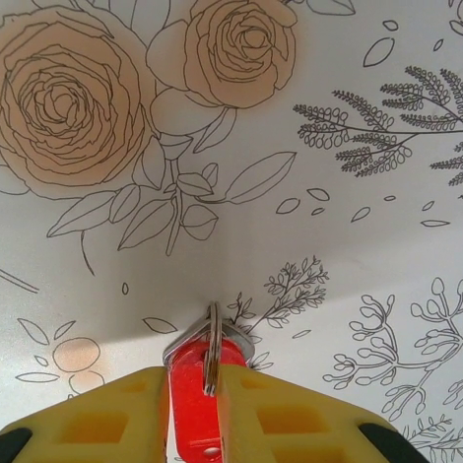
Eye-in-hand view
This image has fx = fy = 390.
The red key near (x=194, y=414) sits 11.5 cm from the camera.
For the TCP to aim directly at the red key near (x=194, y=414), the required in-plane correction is 0.1 cm right and 2.5 cm down.
